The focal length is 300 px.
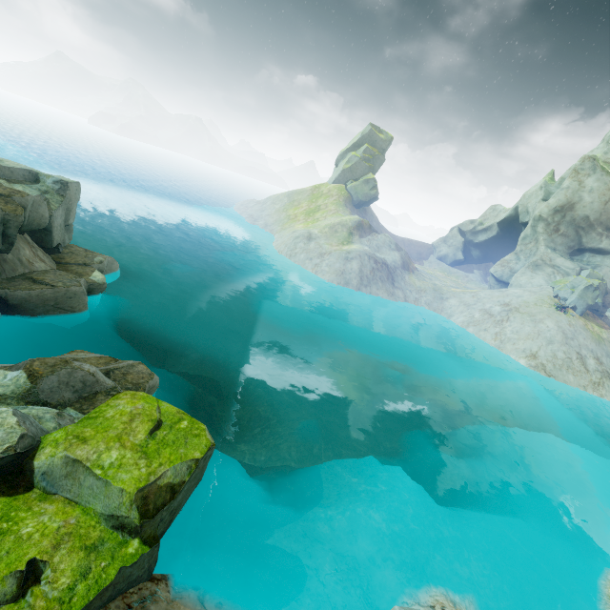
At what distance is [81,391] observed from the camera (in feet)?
34.6

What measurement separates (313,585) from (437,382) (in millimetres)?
26719

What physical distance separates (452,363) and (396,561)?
25927mm

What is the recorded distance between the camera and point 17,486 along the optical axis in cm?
687

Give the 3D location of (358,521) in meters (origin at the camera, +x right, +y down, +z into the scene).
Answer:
(2.06, 8.31, 11.70)

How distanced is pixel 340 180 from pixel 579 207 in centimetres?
4030

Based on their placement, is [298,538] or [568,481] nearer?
[298,538]

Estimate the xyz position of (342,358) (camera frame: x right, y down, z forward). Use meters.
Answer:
(4.06, 5.81, 32.91)

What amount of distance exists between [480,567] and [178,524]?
1109 cm

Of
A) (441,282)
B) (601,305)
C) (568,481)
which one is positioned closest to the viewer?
(568,481)

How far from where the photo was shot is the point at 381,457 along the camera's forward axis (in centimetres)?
2014

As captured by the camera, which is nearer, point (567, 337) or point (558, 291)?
point (567, 337)

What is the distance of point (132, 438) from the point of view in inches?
311

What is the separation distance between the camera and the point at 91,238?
46.2 metres

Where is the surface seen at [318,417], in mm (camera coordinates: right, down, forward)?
(1109, 9067, 24484)

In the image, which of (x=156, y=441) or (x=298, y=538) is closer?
(x=156, y=441)

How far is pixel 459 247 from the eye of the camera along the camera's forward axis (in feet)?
212

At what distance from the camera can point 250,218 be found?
63.1 meters

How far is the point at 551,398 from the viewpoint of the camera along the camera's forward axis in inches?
1230

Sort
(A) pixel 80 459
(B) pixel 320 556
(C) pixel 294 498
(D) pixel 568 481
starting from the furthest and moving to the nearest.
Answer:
(D) pixel 568 481, (C) pixel 294 498, (B) pixel 320 556, (A) pixel 80 459

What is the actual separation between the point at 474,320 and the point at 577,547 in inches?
1154

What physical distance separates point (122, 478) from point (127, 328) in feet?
72.7

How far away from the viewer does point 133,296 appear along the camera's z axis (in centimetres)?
3191
